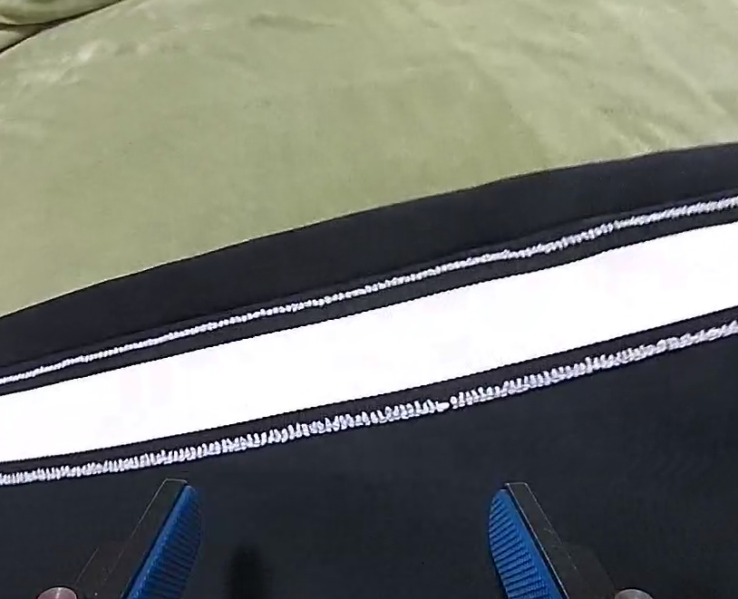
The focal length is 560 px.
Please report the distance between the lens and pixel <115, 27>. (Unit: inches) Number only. 19.5
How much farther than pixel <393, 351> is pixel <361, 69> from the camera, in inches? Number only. 5.9
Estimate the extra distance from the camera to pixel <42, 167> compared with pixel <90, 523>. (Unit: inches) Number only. 7.1
